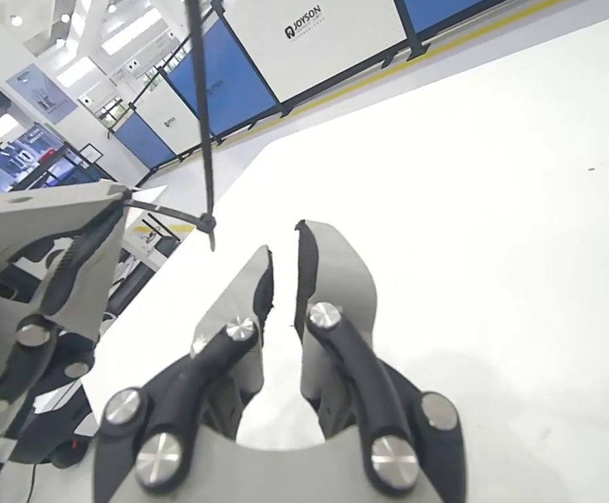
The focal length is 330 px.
### Depth reading at the white counter near (527, 235)? Round it.
21 centimetres, roughly.

### Pixel (276, 168) — depth? Round it.
That's 56 centimetres.

### Work out how far pixel (117, 144) is from the camera's viewpoint. Round it.
415 centimetres or so.

### distance from camera to pixel (111, 385)? Round it.
It's about 38 centimetres away.

### I want to know how far pixel (56, 293) is from the camera. Round it.
Roughly 9 centimetres from the viewpoint.

### Where along the depth axis is pixel (407, 53), counting from the camera? Round it.
Close to 219 centimetres.

### What distance separates pixel (570, 188) from the camera? Round it.
Around 22 centimetres.

### Let me know the depth of pixel (111, 427). Round it.
6 centimetres.

